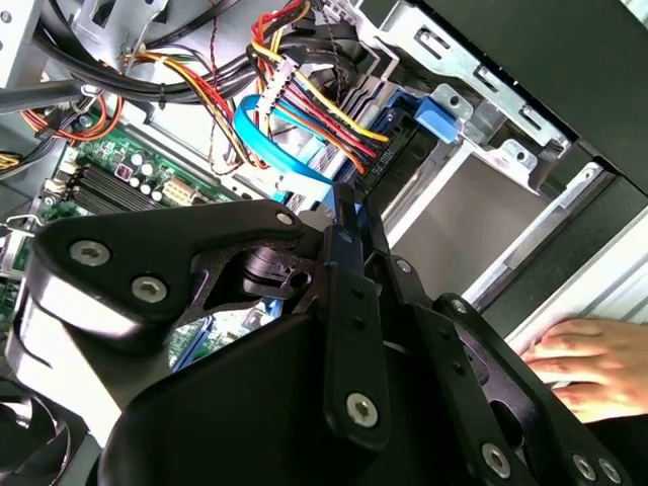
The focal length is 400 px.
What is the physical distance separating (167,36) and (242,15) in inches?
2.14

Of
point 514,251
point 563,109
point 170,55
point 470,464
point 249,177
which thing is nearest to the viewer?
point 470,464

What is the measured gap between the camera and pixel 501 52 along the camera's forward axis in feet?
0.426

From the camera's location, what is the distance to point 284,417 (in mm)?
66

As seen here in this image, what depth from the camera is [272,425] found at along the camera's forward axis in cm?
6.4

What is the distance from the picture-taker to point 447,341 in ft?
0.301

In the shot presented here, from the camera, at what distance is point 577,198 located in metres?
0.157

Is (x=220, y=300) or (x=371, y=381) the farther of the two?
(x=220, y=300)

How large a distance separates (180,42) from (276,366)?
0.274 m

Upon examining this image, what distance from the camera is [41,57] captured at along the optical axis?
0.679 ft

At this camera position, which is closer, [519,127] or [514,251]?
[519,127]

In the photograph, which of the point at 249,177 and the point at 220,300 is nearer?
the point at 220,300

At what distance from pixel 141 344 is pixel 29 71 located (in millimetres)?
212

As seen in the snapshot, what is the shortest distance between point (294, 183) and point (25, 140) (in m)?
0.254

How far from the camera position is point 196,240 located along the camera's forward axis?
8.6 cm

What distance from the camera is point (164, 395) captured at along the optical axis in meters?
0.061

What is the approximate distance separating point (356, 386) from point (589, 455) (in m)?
0.055

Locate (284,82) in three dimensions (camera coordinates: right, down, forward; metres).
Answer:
(-0.013, -0.055, 0.139)

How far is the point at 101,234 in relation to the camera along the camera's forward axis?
7.5 cm

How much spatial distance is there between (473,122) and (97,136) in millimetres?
244

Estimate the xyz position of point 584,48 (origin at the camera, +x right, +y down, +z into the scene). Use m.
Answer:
(0.086, -0.063, 0.130)

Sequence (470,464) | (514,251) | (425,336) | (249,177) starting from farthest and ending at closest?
1. (249,177)
2. (514,251)
3. (425,336)
4. (470,464)

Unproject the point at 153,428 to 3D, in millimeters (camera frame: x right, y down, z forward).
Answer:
(-24, 26, 56)
